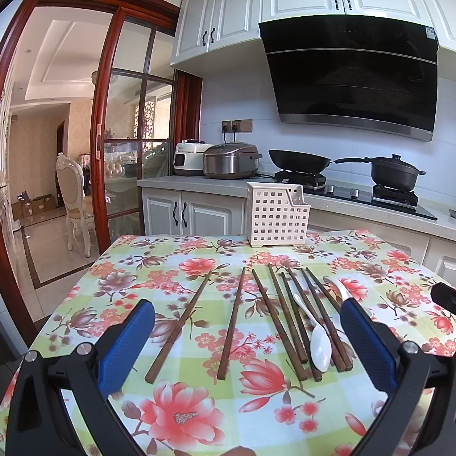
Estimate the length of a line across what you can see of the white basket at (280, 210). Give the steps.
Actual size ~ 14.6 cm
Opposite edges: (249, 214), (309, 214)
Apparent size = 309 - 249 = 60 px
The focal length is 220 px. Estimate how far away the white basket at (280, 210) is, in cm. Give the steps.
Depth = focal length * actual size / apparent size = 220 * 14.6 / 60 = 53.5 cm
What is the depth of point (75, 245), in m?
2.15
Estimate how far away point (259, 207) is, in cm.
50.1
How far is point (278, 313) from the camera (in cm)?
30.7
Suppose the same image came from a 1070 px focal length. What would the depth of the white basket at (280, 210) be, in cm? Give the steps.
Depth = focal length * actual size / apparent size = 1070 * 14.6 / 60 = 260.4 cm
